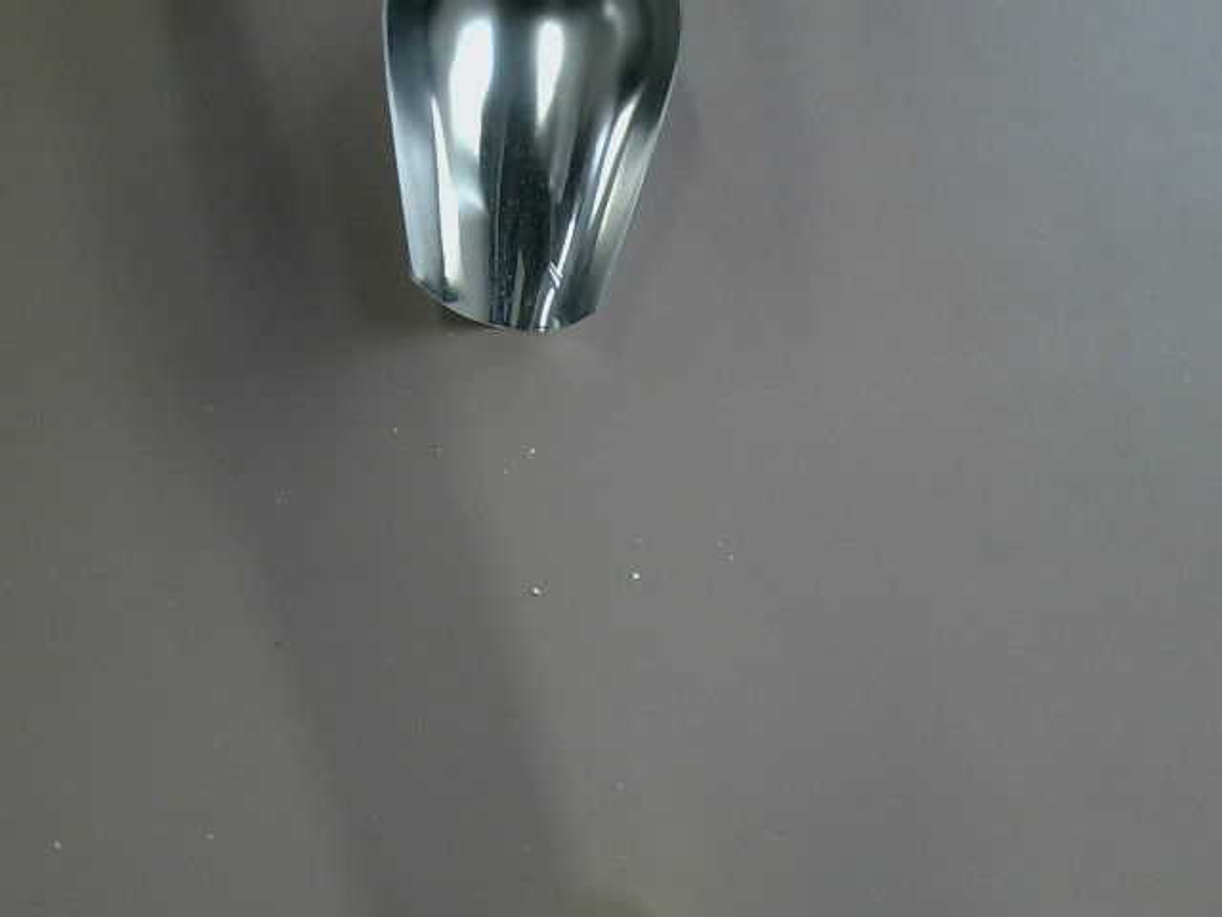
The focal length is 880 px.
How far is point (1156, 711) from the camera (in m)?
0.349
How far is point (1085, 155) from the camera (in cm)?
32.2
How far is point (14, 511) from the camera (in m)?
0.349
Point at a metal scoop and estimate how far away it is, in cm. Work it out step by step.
Position in the image: (527, 104)
Endpoints: (398, 165), (646, 165)
Size in pixels = 646 - 398 = 248 px
Actual size: about 8.5 cm
Depth = focal length * actual size / size in pixels = 880 * 8.5 / 248 = 30.2 cm
